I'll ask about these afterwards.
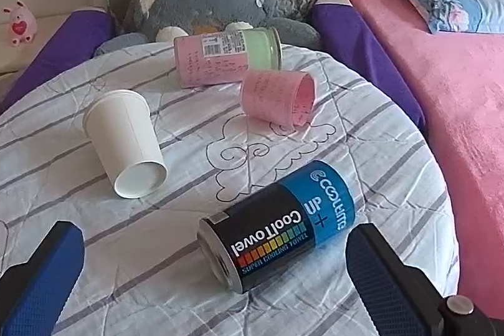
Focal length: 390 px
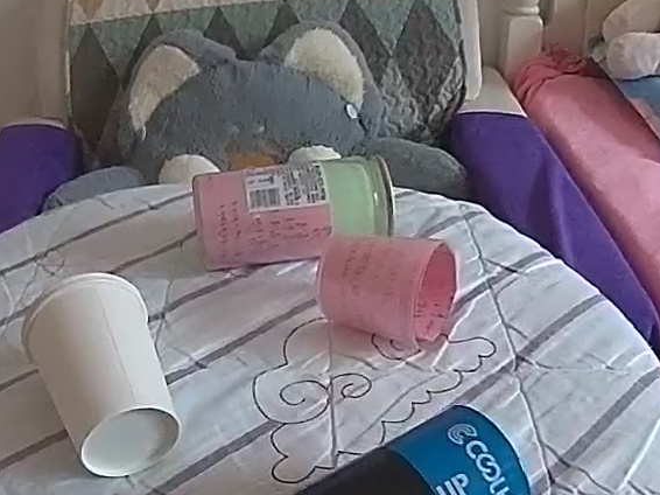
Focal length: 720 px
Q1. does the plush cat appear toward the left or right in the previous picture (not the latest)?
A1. Left

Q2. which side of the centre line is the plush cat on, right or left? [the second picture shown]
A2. Left

